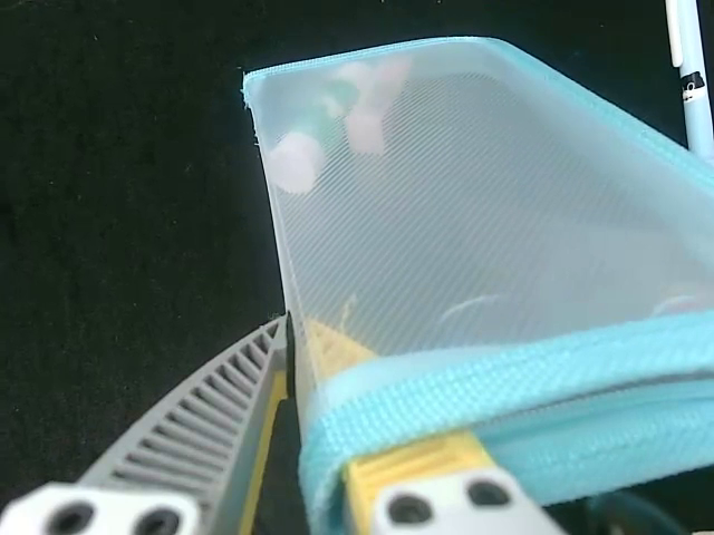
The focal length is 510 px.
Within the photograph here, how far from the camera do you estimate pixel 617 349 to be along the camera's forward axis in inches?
3.49

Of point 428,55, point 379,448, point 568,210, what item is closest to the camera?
point 379,448

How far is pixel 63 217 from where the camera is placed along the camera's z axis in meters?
0.25

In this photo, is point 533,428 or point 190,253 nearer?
point 533,428

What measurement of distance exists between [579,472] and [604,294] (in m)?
0.08

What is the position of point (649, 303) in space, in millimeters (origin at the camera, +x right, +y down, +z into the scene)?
(90, 13, 151)

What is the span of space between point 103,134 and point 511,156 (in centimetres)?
19.4

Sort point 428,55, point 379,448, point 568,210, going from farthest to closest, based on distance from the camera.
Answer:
1. point 428,55
2. point 568,210
3. point 379,448

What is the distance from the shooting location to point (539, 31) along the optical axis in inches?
10.14

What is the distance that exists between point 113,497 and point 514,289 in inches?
5.00

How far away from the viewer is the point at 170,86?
25.3cm

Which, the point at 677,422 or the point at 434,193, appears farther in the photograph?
the point at 434,193

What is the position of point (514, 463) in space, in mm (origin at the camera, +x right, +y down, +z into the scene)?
(30, 36, 91)

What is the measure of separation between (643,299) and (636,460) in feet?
0.24

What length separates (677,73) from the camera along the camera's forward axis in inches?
10.17

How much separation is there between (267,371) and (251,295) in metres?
0.15

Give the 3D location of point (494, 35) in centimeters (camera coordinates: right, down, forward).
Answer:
(7.6, -11.3, 25.7)

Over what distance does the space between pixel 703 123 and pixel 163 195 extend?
0.881ft

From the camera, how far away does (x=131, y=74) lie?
25.3 centimetres

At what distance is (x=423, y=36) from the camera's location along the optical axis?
10.04 inches

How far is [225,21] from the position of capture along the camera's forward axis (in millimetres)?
253

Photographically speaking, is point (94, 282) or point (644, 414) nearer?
point (644, 414)

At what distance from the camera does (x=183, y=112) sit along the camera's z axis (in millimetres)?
254
